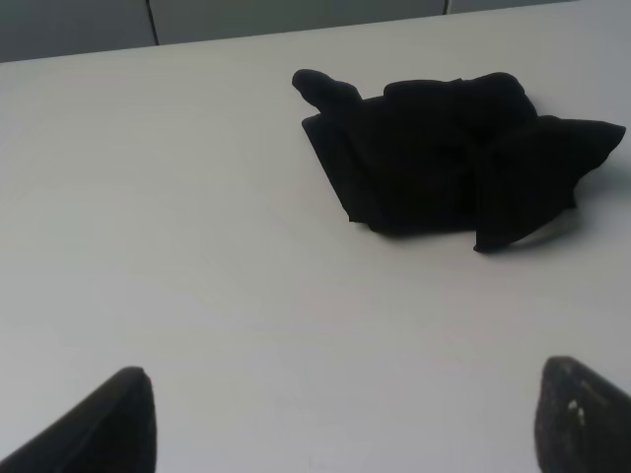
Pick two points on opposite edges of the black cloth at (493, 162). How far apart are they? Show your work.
Actual size ≈ 23.2 cm
Edge pixels: (319, 159), (600, 164)
Size in pixels = sqrt((600 - 319)^2 + (164 - 159)^2) = 281 px
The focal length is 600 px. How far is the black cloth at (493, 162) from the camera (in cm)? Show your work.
Distance from the camera = focal length * actual size / size in pixels = 600 * 23.2 / 281 = 49.5 cm
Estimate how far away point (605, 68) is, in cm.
64.8
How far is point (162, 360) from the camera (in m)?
0.426
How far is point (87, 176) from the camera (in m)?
0.542
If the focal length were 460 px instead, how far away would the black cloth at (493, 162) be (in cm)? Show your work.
Distance from the camera = focal length * actual size / size in pixels = 460 * 23.2 / 281 = 38.0 cm
